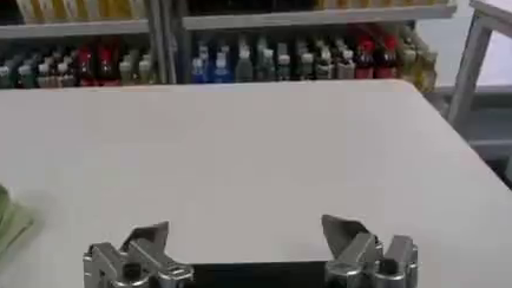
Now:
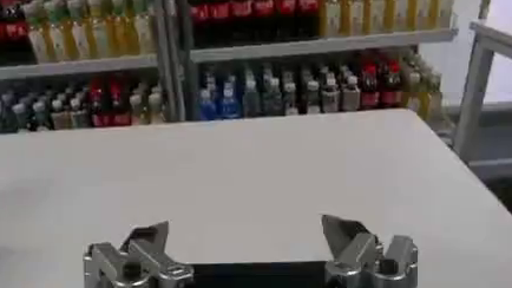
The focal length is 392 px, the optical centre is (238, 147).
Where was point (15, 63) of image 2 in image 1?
[0, 22]
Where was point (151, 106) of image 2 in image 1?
[141, 74]
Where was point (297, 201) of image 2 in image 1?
[287, 168]
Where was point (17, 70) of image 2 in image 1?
[1, 30]
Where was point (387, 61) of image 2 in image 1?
[384, 37]
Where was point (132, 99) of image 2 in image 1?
[122, 66]
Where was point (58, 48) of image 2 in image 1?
[45, 9]
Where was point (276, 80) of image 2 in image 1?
[270, 52]
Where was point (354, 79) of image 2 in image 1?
[349, 54]
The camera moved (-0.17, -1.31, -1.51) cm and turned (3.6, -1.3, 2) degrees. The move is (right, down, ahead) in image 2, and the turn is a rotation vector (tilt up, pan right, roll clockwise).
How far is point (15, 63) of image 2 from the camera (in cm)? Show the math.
In image 1: (0, 22)
Lens distortion: small
With the camera's turn undone = (0, 22) rotated by (-3.6, 1.3, -2) degrees = (12, 58)
Parallax in y = 58 - 63 = -5 px, too small to triangulate
Depth ≈ 132.1 cm
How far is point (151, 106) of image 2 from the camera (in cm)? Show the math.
In image 1: (141, 74)
Lens distortion: small
With the camera's turn undone = (141, 74) rotated by (-3.6, 1.3, -2) degrees = (149, 103)
Parallax in y = 103 - 106 = -3 px, too small to triangulate
Depth ≈ 138.7 cm
